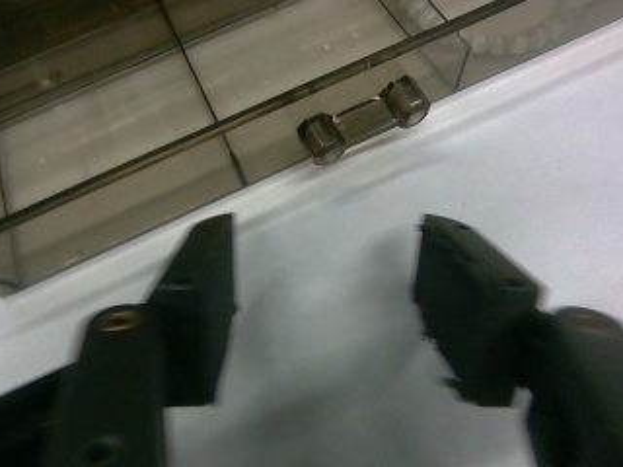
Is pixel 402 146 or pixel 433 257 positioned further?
pixel 402 146

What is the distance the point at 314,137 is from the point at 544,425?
0.08m

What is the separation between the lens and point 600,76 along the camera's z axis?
0.13 m

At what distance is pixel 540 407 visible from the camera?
68 mm

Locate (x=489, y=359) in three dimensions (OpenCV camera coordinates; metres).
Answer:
(0.030, 0.021, 0.072)

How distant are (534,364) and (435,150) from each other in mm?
74

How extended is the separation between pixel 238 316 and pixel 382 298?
3.8 cm

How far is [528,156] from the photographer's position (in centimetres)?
12.5

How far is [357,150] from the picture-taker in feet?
0.43

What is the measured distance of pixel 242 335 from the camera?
110 mm

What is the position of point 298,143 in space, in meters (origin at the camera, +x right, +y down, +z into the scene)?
(-0.004, -0.026, 0.120)

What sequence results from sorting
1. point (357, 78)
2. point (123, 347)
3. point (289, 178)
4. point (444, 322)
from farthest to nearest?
1. point (289, 178)
2. point (357, 78)
3. point (444, 322)
4. point (123, 347)

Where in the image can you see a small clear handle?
(363, 117)

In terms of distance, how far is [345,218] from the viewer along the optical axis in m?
0.12

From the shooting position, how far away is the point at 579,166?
122mm

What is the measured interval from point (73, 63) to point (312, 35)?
8.7 centimetres

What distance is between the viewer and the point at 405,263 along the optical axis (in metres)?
0.12

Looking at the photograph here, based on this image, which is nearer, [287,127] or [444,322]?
[444,322]
